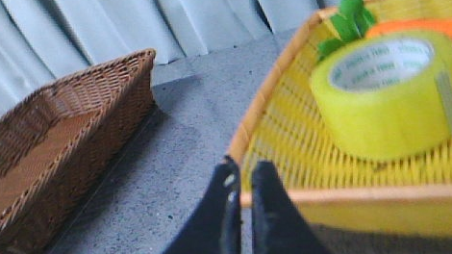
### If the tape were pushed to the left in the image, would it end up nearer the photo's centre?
yes

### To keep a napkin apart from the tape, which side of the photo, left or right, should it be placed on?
left

